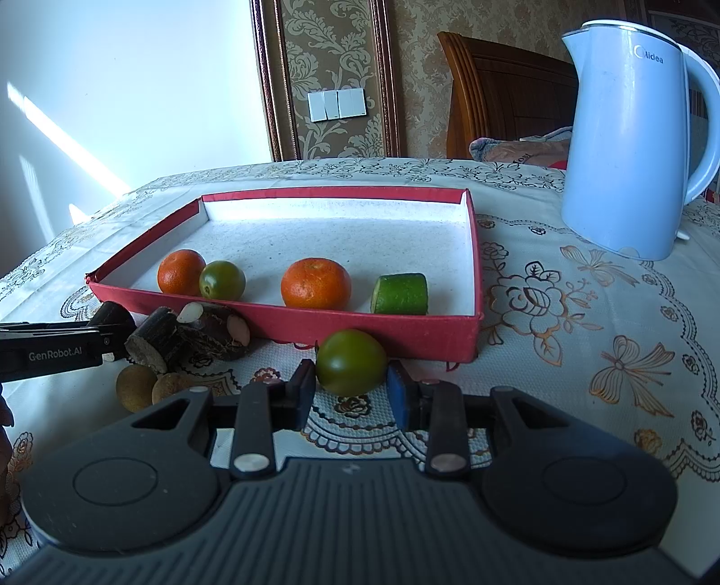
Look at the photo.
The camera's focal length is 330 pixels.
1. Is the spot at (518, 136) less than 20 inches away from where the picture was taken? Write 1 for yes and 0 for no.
0
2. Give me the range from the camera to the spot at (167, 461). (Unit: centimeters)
around 5.1 centimeters
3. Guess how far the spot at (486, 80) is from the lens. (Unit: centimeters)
around 97.2 centimeters
